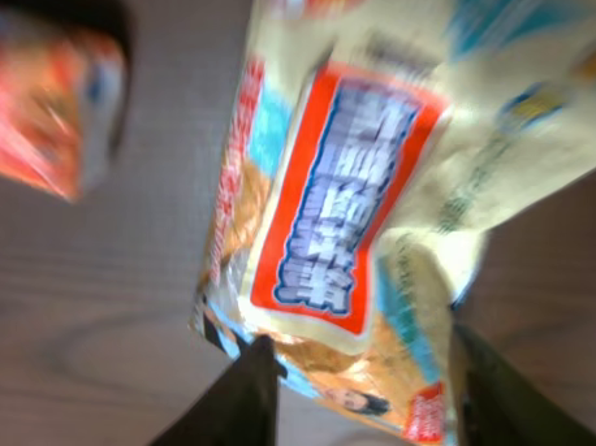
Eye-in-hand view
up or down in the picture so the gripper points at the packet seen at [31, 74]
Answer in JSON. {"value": "up"}
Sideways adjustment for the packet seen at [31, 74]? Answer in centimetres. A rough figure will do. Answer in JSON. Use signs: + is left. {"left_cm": 9}
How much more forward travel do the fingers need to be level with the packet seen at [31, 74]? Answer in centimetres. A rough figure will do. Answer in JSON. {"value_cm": 6}
